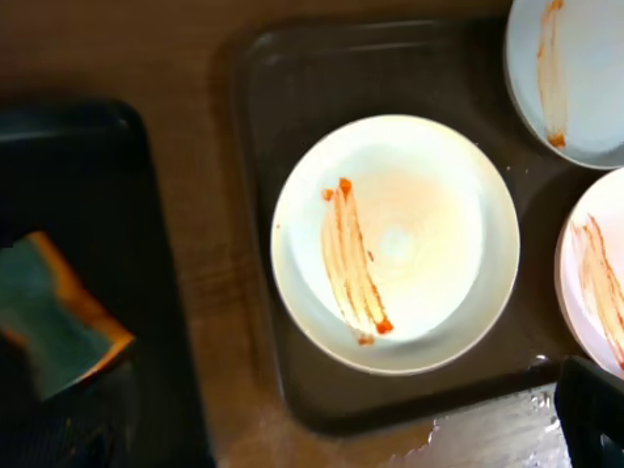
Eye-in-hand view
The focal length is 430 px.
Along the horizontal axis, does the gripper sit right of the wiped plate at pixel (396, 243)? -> No
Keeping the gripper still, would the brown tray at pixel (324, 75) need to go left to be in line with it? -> No
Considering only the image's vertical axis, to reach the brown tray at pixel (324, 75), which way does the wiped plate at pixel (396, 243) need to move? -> Up
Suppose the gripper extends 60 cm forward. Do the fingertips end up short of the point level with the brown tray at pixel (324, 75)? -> No
